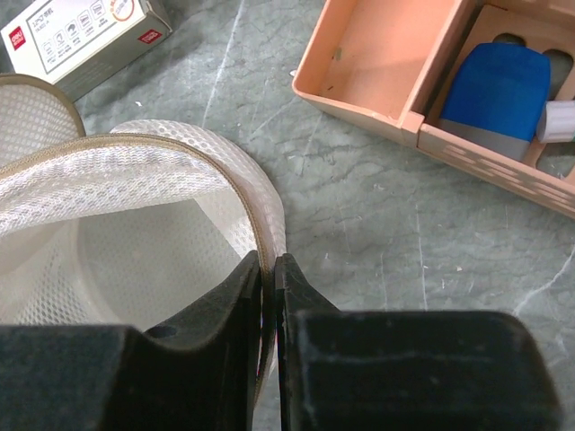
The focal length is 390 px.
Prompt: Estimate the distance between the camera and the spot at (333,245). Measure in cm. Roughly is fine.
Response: 24

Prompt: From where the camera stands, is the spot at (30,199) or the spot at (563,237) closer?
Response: spot at (30,199)

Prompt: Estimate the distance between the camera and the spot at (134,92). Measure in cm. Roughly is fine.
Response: 28

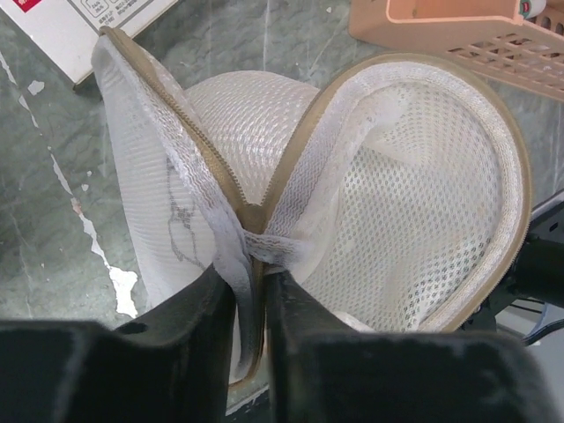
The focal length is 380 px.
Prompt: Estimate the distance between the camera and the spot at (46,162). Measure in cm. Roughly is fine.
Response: 21

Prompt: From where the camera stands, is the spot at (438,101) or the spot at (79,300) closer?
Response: spot at (438,101)

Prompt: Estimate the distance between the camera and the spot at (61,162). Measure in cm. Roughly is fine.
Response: 21

